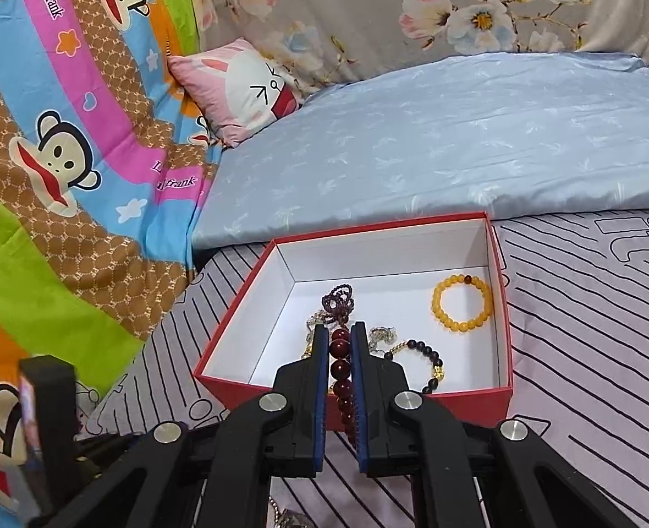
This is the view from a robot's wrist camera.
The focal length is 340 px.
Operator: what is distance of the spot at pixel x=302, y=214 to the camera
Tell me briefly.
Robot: From where the picture was taken, the spot at pixel x=302, y=214 is about 46.1 centimeters away.
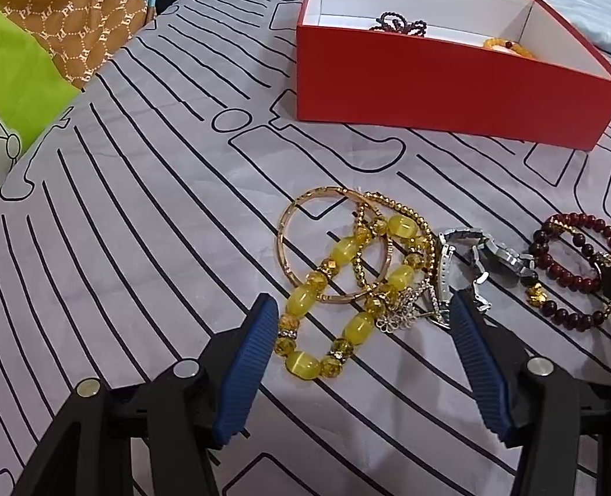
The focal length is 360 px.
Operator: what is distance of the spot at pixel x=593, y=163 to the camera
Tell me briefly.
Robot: From where the picture was taken, the spot at pixel x=593, y=163 is about 19.9 centimeters away.
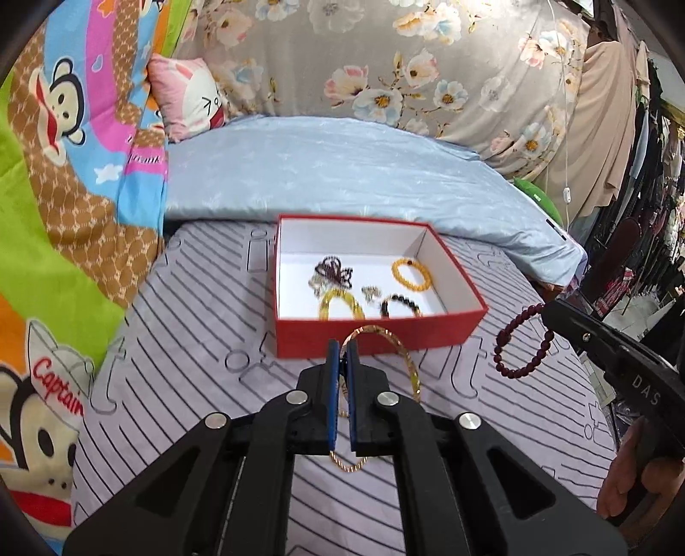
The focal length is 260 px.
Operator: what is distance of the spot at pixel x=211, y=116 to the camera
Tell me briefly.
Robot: From where the picture was taken, the spot at pixel x=211, y=116 is about 75.6 centimeters away.
